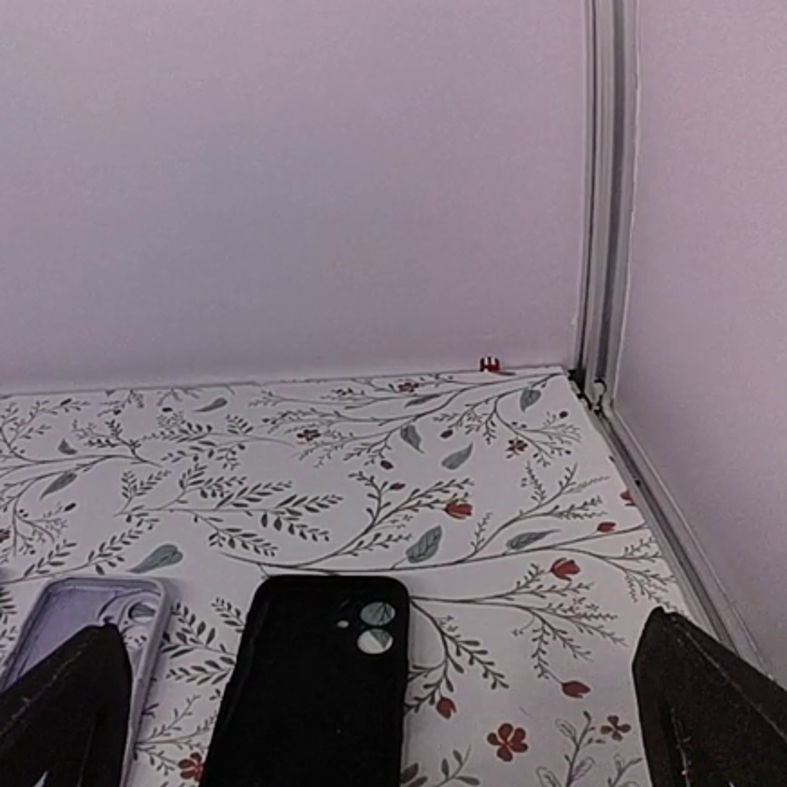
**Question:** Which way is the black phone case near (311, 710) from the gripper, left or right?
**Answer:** left

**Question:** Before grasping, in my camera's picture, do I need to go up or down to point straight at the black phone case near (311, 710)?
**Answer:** down

